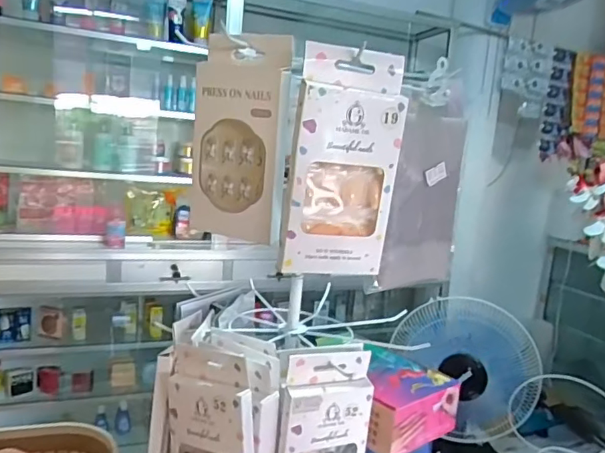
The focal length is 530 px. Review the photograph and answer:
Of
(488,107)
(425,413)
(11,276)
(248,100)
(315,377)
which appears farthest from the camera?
(488,107)

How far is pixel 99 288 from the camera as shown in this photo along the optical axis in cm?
172.8

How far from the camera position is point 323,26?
7.613 ft

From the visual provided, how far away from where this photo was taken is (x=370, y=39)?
7.517 feet

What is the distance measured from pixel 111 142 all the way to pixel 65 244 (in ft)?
1.204

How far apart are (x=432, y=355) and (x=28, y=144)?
4.999ft

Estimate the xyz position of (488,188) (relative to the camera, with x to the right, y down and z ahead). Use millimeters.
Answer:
(937, -191, 2666)

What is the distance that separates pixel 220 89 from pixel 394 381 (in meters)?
0.475

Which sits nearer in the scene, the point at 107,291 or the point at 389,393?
the point at 389,393

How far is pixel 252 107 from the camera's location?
34.9 centimetres

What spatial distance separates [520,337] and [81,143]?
1.509 m

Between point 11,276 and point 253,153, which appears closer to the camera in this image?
point 253,153

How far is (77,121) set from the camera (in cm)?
177.8

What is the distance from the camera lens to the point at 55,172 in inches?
74.02

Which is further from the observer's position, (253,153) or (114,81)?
(114,81)

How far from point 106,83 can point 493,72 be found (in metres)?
1.638

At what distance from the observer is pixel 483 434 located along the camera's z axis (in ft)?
8.101

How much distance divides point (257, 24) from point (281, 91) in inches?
85.67

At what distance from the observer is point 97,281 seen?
173.6cm

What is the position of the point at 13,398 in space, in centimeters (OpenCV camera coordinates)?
(-92.3, 55.0, 171.1)

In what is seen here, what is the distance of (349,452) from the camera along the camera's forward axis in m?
0.414

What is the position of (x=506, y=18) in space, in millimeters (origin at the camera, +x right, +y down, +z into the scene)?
(878, -896, 2261)

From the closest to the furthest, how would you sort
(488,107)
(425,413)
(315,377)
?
(315,377) < (425,413) < (488,107)
